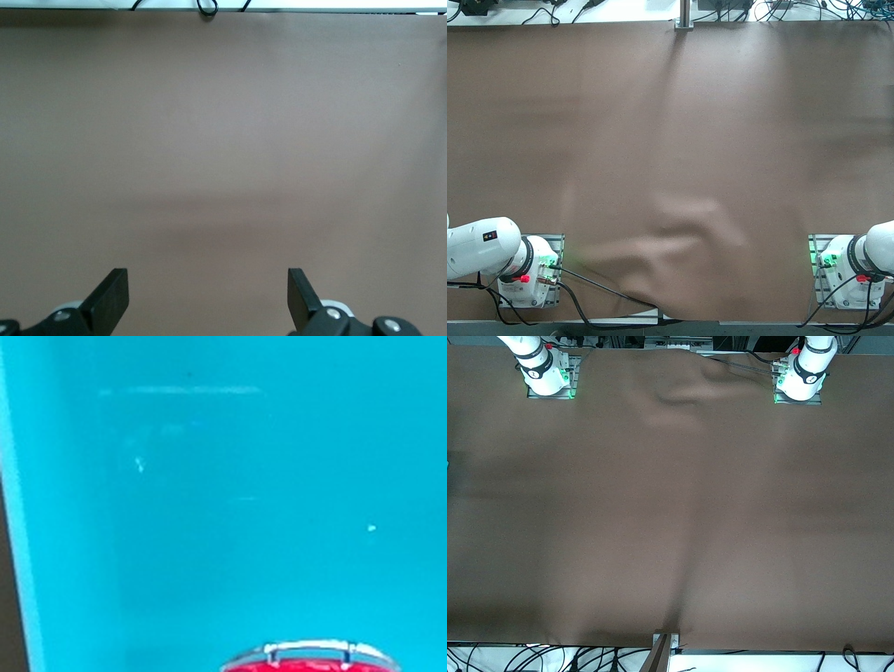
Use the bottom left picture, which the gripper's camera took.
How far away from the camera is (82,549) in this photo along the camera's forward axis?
249 millimetres

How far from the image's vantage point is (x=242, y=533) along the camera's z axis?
0.290 metres

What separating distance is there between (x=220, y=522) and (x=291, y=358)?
0.242ft

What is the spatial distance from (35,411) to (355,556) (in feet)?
0.484

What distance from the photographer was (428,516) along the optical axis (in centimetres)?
29.6

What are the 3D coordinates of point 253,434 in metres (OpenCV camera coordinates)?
(0.013, -0.028, 0.285)

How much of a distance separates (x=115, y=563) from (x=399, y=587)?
12.4 cm

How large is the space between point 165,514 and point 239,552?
0.034m

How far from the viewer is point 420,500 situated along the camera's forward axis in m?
0.294

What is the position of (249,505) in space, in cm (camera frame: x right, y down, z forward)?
(1.2, 0.1, 28.9)

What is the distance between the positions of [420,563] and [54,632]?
165 millimetres

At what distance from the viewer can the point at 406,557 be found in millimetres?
298

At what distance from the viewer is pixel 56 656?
211 mm

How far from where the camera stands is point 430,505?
295mm

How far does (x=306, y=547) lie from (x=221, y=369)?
81mm

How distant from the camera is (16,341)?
0.665 ft

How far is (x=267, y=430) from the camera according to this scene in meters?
0.285

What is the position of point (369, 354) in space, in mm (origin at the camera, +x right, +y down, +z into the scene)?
(61, -63, 284)
